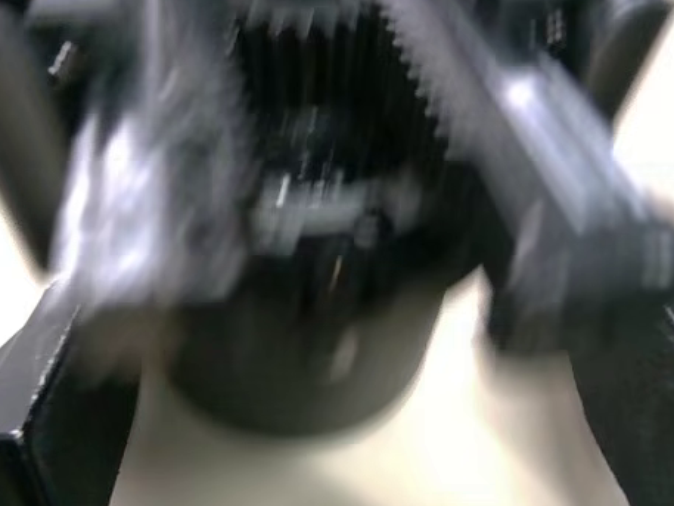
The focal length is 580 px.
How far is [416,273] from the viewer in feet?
0.208

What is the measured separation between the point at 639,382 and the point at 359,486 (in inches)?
1.65

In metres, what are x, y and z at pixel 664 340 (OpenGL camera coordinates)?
(0.039, -0.010, -0.071)

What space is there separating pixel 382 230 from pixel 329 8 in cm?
2.7

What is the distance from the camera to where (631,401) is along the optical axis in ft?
0.256

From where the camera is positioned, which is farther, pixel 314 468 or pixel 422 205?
pixel 314 468

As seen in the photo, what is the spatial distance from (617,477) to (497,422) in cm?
2.0

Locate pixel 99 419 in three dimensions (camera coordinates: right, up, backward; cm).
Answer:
(-3.1, -2.2, -7.5)

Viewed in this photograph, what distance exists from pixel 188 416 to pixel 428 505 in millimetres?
39

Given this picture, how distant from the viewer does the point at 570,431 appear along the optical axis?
0.096 meters

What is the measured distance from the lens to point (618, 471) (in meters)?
0.082

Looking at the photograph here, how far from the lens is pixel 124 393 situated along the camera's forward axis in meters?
0.080

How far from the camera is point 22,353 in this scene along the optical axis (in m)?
0.066

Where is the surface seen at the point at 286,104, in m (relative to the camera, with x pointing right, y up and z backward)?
(-0.006, 0.018, -0.071)

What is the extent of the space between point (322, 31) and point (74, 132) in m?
0.029

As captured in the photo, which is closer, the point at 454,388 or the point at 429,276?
the point at 429,276

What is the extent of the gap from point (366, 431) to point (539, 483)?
27 millimetres

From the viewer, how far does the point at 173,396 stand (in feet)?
0.302

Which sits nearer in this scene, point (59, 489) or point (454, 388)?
point (59, 489)

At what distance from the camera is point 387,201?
62 mm

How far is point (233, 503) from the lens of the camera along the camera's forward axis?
0.283ft
